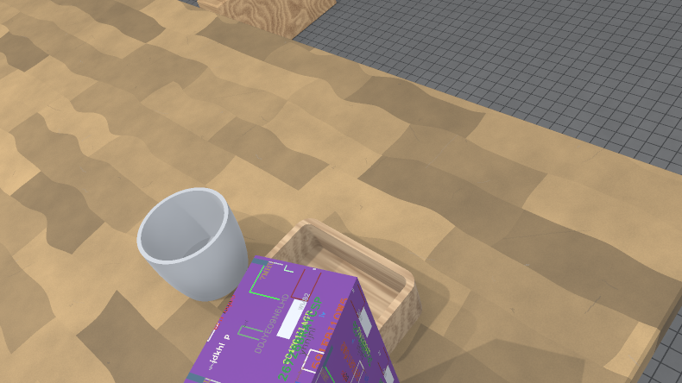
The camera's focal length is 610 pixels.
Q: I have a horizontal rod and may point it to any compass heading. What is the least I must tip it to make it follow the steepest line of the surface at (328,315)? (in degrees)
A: 0
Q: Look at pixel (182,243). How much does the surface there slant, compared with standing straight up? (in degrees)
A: 10
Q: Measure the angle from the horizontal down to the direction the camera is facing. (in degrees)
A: 46
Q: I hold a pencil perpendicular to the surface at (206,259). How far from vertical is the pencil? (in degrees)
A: 89
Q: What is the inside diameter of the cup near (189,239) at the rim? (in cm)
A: 6.1
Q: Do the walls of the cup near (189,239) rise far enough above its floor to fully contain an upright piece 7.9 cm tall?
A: nope
